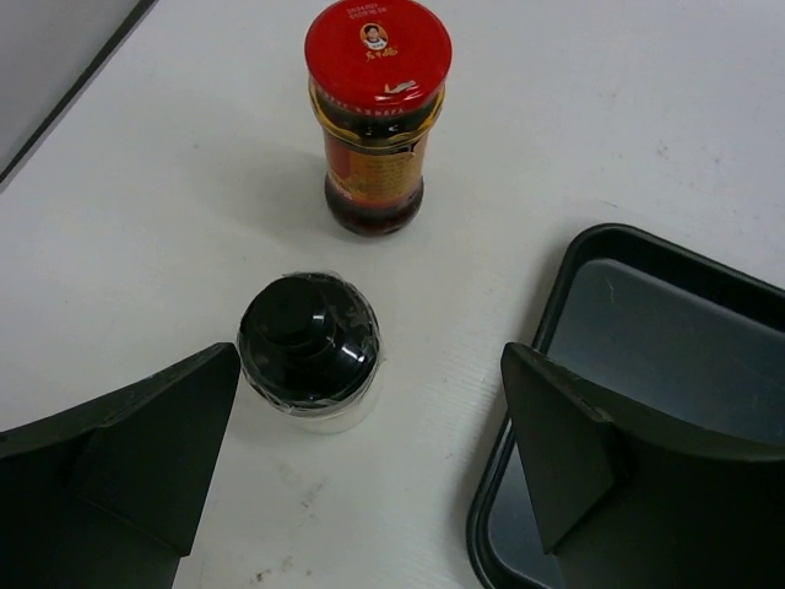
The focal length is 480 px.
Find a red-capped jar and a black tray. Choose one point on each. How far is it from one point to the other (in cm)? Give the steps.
Red-capped jar: pixel (377, 55), depth ≈ 20.8 cm
Black tray: pixel (669, 328), depth ≈ 31.5 cm
Offset in the image plane ≈ 23.0 cm
Depth offset = 31.5 − 20.8 = 10.7 cm
Total distance = √(offset in the image plane² + depth offset²) = √(23.0² + 10.7²) = 25.4 cm
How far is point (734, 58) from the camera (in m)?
0.397
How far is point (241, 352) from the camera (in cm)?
18.8
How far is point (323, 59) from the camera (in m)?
0.206
